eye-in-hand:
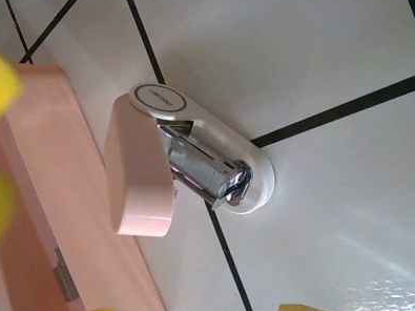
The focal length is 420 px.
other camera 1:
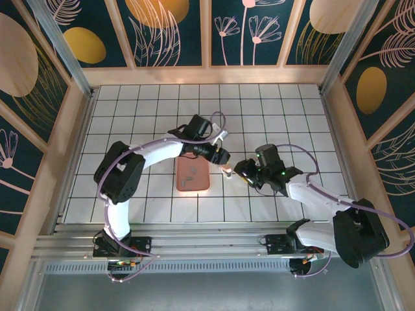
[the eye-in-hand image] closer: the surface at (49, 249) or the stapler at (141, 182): stapler at (141, 182)
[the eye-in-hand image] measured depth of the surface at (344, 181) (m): 0.137
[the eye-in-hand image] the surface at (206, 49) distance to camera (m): 0.161
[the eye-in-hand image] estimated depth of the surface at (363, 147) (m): 0.130
